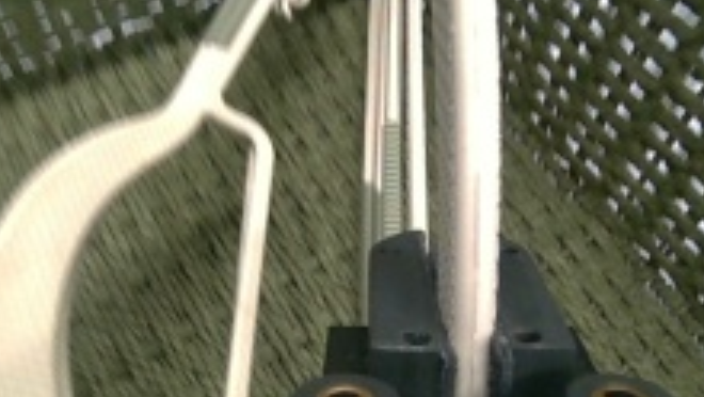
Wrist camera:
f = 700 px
Seen from the camera, of the spot at [660, 340] and the spot at [88, 56] the further one is the spot at [88, 56].
Seen from the camera, of the spot at [84, 49] and the spot at [587, 62] the further one is the spot at [84, 49].
Seen from the camera, of the spot at [49, 148] and the spot at [638, 88] the further one is the spot at [49, 148].
The Euclidean distance from the spot at [587, 62] to the spot at [270, 315] measures 14.4 cm.
Along the camera's viewing axis, the spot at [270, 315] is 24.3 cm out.
